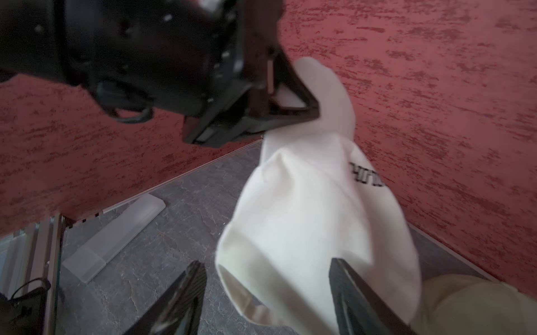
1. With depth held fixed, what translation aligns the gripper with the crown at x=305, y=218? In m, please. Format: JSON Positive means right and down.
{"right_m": 0.024, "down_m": -0.007}
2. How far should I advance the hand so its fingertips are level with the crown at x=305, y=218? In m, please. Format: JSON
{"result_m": 0.029}
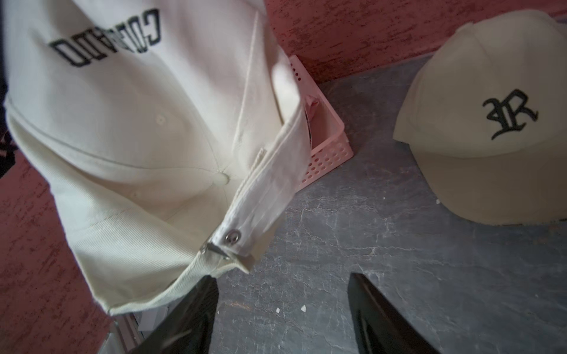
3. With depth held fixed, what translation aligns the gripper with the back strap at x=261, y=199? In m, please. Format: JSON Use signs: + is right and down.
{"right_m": -0.010, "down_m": -0.031}
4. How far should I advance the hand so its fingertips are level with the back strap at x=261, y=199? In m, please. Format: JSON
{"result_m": 0.023}
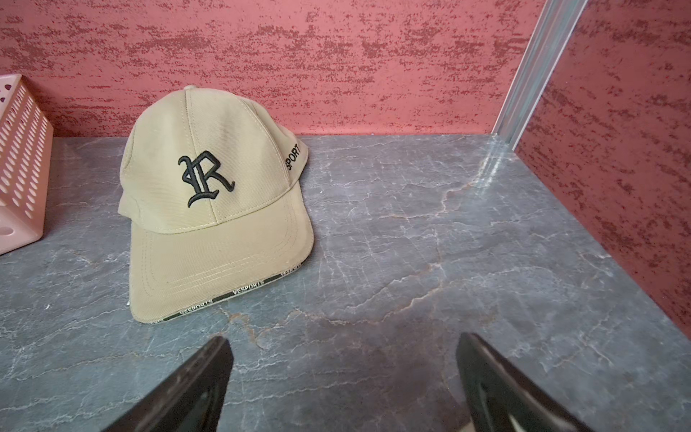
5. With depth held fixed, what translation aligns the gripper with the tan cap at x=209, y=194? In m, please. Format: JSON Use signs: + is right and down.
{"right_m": -0.121, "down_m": -0.003}
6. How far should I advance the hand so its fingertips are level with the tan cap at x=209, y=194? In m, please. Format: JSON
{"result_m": 0.139}
